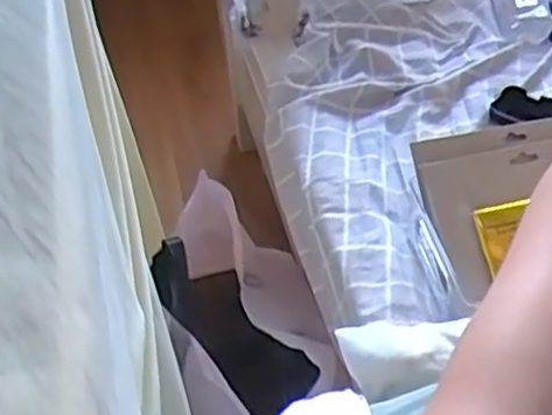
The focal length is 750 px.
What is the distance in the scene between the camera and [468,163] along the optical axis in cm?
66.7

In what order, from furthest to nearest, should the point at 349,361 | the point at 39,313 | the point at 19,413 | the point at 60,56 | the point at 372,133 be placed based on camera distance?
the point at 372,133 → the point at 349,361 → the point at 60,56 → the point at 39,313 → the point at 19,413

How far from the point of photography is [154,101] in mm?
1336

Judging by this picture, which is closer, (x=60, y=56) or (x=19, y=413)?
(x=19, y=413)

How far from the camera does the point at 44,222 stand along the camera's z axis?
275 mm

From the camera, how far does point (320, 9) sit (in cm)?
99.1

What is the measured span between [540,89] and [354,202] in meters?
0.291

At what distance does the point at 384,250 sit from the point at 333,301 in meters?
0.076

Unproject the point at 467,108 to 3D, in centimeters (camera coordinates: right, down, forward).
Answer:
(21.2, -11.0, 81.8)

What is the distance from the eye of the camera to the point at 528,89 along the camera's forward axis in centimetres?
84.4

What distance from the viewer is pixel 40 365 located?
9.21 inches

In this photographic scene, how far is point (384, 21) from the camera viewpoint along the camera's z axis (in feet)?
3.089

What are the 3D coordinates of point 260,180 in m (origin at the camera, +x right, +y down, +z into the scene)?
(-0.029, -0.052, 1.452)

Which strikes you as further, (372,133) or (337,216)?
(372,133)

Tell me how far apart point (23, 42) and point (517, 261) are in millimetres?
255

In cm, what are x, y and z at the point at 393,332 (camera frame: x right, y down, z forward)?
(8.3, 8.8, 53.2)

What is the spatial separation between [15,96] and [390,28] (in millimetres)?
676

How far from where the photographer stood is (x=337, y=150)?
79.0 cm

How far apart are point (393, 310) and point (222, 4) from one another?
72.3 centimetres

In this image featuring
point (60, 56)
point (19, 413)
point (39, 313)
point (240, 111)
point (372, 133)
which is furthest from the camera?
point (240, 111)

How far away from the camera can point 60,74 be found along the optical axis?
353 mm

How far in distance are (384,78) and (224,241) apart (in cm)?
32.9

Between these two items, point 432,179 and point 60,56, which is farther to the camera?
point 432,179
